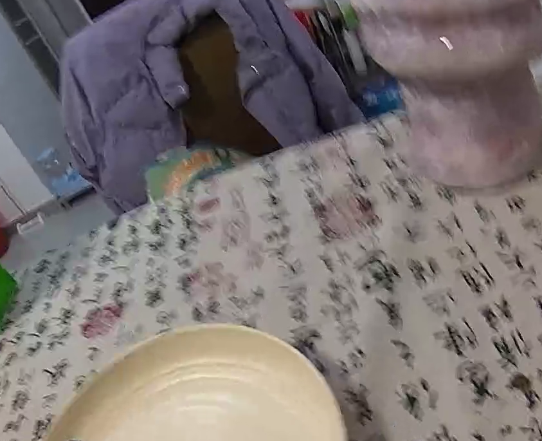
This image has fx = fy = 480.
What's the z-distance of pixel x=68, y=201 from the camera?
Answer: 108.4 in.
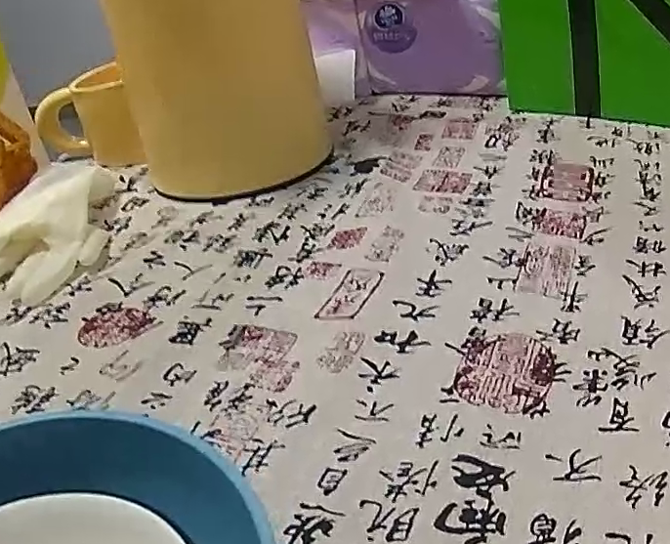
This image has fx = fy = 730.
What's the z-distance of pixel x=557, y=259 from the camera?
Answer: 15.8 in.
